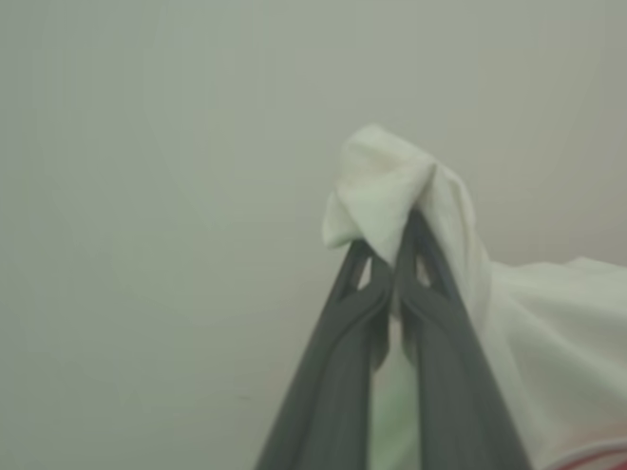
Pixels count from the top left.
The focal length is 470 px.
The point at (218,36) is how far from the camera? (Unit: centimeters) 32.1 centimeters
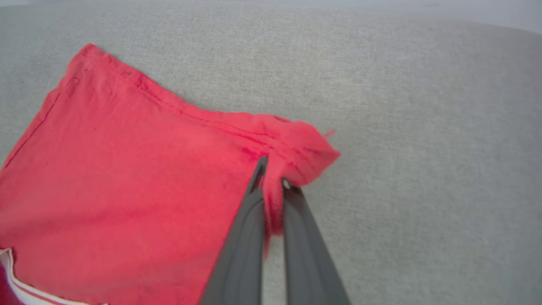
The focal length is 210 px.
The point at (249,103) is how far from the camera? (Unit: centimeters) 21.7 centimeters
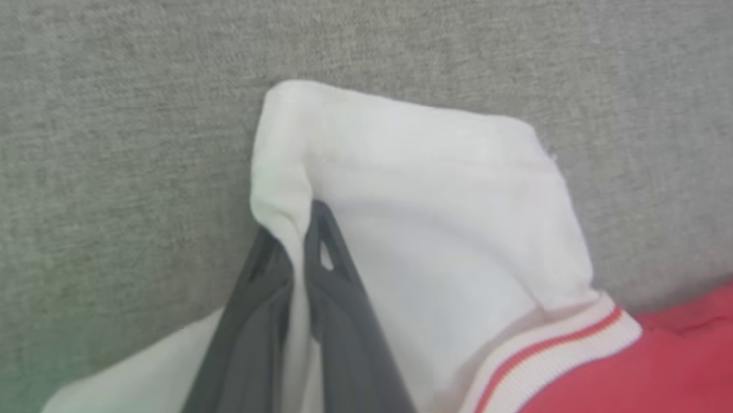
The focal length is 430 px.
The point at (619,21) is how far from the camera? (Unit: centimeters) 13.8 centimeters
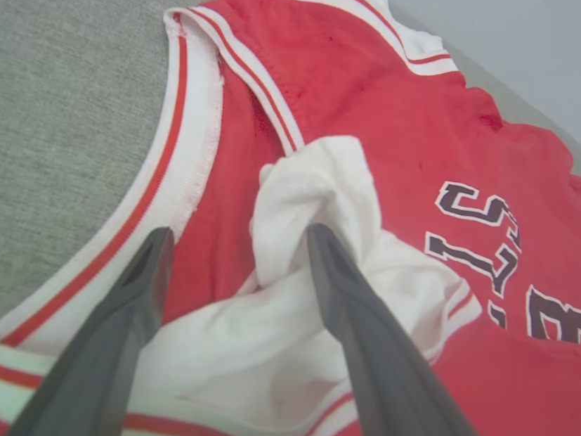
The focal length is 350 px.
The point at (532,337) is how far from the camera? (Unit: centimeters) 19.9 centimeters
